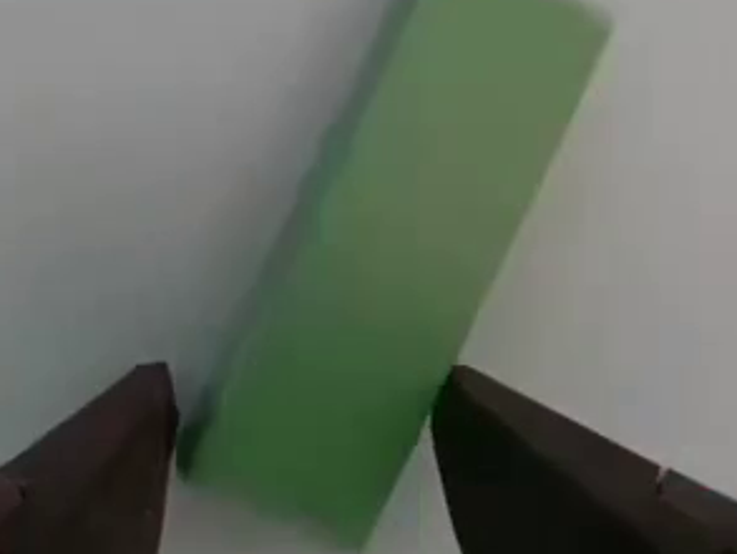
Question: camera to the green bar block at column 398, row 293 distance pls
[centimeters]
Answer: about 9.9 centimeters

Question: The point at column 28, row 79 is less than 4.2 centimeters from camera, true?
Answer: nope

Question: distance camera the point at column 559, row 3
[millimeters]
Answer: about 99 millimeters

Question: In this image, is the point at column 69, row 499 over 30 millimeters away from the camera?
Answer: yep

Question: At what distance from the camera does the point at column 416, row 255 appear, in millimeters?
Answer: about 99 millimeters

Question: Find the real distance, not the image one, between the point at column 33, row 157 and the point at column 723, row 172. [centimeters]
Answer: about 9.4 centimeters

